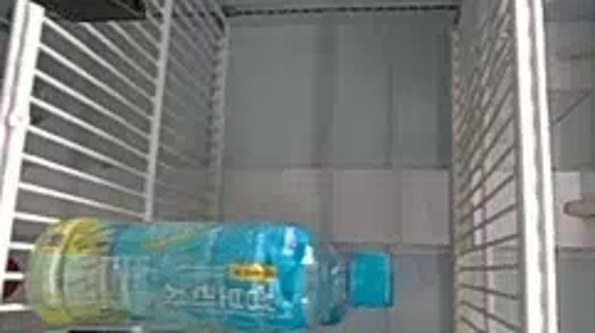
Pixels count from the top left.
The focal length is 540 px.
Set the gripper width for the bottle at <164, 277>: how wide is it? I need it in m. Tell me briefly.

The estimated width of the bottle at <164, 277> is 0.056 m.

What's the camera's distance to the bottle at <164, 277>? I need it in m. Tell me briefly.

The bottle at <164, 277> has a depth from the camera of 0.291 m.

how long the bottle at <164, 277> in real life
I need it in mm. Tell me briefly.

In the real world, the longest dimension of the bottle at <164, 277> is about 201 mm.

